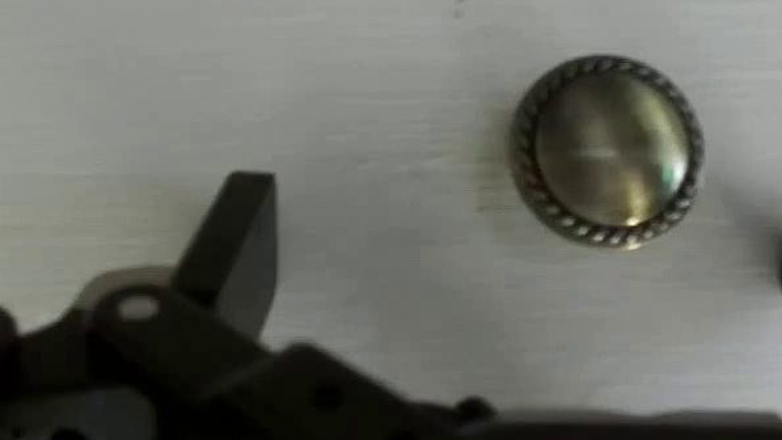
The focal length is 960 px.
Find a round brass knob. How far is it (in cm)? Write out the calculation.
Position in the image: (608, 152)
Opposite edges: (508, 152), (702, 152)
Apparent span = 702 - 508 = 194 px
Actual span ~ 3.1 cm
Distance from the camera = focal length * actual span / apparent span = 960 * 3.1 / 194 = 15.3 cm
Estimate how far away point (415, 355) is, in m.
0.16
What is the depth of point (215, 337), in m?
0.10
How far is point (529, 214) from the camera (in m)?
0.16
